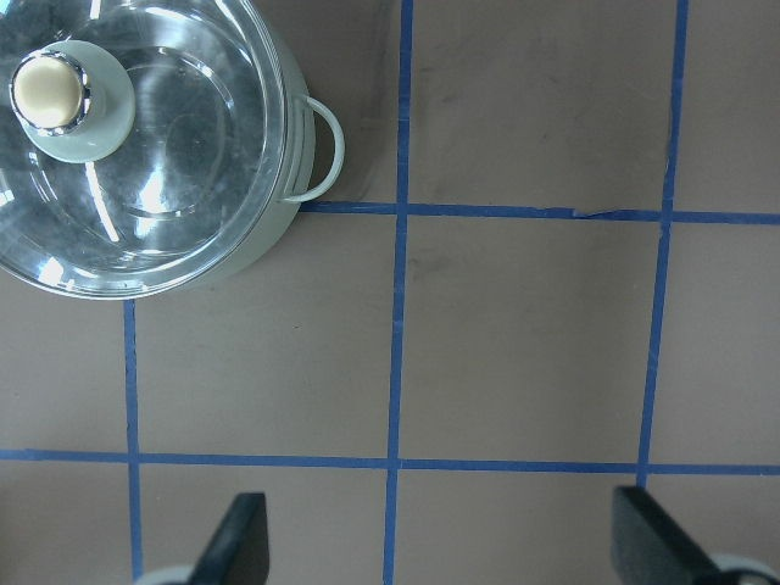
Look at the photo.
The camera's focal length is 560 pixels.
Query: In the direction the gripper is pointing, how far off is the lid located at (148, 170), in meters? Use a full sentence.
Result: For the fingertips to be even with the lid located at (148, 170), the arm must advance 0.25 m.
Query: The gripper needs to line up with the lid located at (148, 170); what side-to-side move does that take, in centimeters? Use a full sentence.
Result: For the fingers to line up with the lid located at (148, 170), the hand should shift 19 cm to the left.
